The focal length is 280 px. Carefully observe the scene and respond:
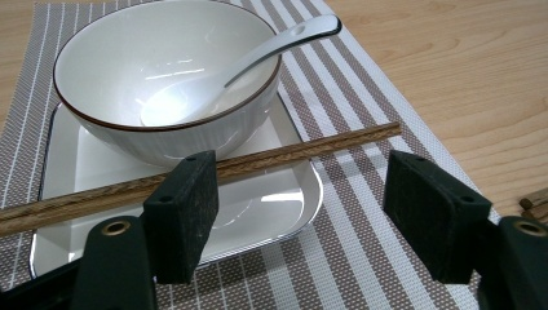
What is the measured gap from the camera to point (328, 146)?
172 mm

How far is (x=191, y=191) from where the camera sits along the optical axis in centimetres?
7.5

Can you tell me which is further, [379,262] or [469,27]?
[469,27]

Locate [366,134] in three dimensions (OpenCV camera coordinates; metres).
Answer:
(0.059, -0.013, 0.179)

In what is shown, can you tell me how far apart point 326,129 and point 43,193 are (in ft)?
0.591

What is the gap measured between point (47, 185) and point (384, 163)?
0.685 feet

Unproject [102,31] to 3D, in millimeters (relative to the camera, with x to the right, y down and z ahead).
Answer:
(-100, -72, 162)

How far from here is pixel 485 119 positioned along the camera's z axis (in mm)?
226

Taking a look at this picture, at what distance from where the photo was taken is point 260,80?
0.155 m

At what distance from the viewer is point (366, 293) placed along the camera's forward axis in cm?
14.8

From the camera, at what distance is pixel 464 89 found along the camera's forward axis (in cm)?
24.6

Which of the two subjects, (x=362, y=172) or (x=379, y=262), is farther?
(x=362, y=172)

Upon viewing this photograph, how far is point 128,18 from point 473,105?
26.9 cm

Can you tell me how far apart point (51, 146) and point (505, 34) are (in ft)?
1.401

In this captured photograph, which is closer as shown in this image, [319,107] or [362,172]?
[362,172]

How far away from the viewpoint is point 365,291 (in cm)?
14.8

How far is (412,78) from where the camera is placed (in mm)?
252

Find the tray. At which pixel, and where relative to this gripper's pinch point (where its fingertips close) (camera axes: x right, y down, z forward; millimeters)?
(284, 204), offset (-3, 23, 59)
